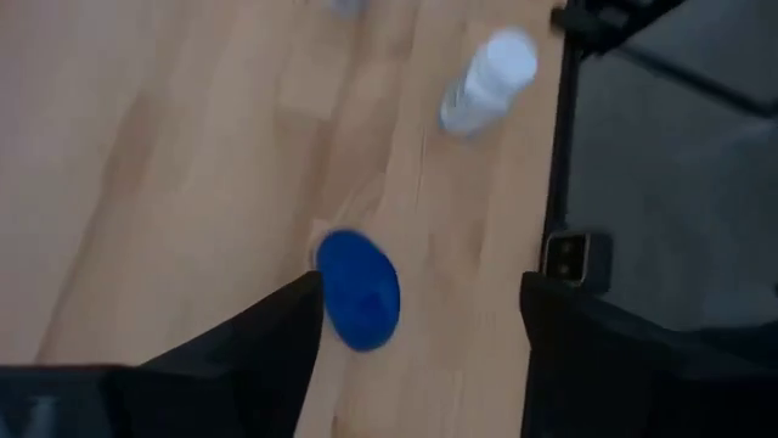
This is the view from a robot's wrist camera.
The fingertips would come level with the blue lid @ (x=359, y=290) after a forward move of 9.0 centimetres.
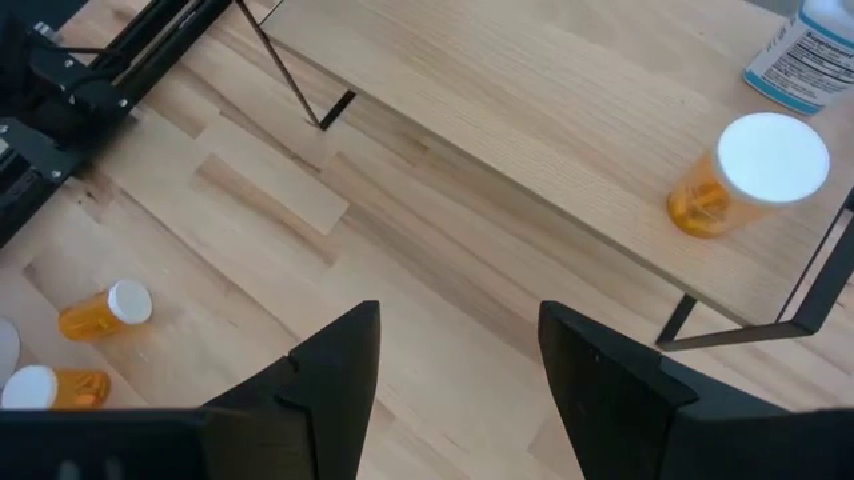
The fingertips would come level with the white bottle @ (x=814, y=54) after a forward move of 16.0 centimetres.
